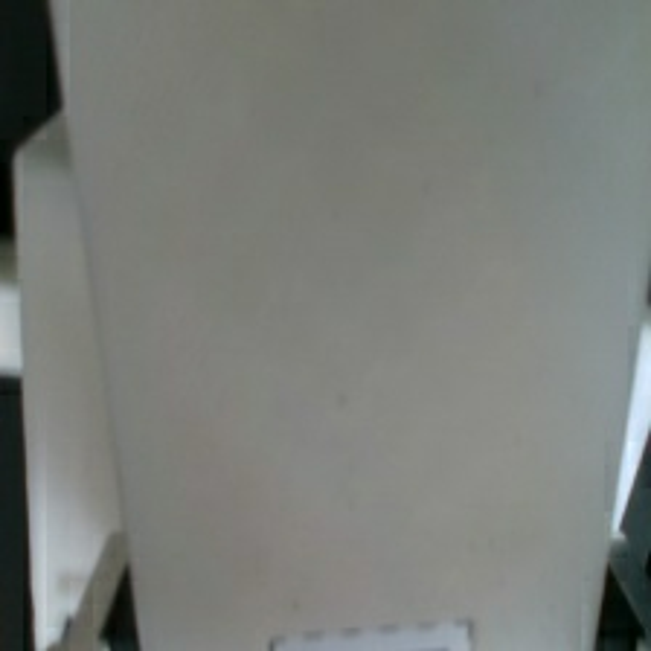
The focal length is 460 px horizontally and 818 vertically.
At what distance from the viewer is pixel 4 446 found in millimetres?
223

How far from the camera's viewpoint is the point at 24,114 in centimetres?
19.4

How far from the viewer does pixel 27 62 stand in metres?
0.191

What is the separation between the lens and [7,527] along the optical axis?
0.764ft

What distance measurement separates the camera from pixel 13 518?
0.232 metres

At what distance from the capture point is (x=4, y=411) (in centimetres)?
21.9

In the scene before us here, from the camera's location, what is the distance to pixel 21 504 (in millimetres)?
231
